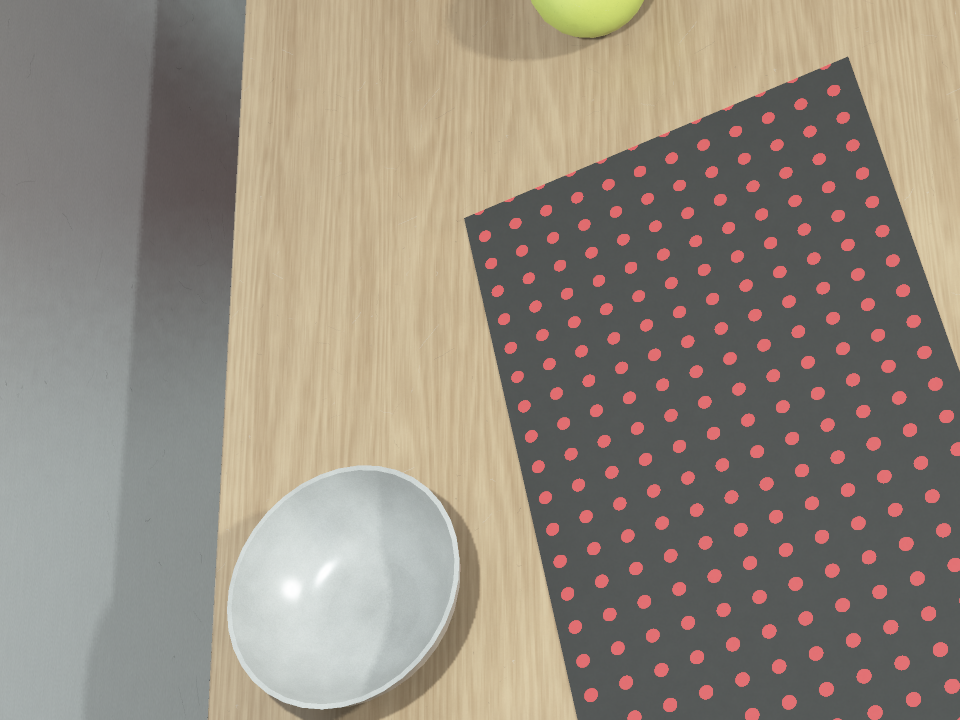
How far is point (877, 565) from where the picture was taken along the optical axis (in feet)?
4.09

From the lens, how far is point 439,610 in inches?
52.53

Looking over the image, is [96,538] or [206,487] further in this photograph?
[206,487]

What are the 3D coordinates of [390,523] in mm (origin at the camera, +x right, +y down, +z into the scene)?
(-53, 97, 1370)

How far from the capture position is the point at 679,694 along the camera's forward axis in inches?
49.62

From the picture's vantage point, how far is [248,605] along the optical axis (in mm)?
1359

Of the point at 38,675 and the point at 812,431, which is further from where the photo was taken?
the point at 38,675

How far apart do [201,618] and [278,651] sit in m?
0.33

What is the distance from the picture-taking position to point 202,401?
173.4 centimetres

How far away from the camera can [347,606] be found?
4.490ft

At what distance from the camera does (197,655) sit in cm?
165.2

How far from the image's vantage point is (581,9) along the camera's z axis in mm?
1435

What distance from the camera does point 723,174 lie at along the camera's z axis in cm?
139.8

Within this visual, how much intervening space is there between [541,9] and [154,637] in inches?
20.08

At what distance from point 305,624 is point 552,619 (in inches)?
6.12

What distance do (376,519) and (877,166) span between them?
36.0cm

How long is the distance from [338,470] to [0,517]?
0.783ft

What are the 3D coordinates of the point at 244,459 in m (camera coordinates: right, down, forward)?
(-0.147, 0.062, 1.452)

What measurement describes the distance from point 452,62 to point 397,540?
0.34m

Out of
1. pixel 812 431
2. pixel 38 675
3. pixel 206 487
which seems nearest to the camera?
pixel 812 431

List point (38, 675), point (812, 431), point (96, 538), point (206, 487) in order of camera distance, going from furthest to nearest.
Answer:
point (206, 487) > point (96, 538) > point (38, 675) > point (812, 431)

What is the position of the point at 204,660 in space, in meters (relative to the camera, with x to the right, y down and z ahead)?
(-0.197, 0.215, 1.660)
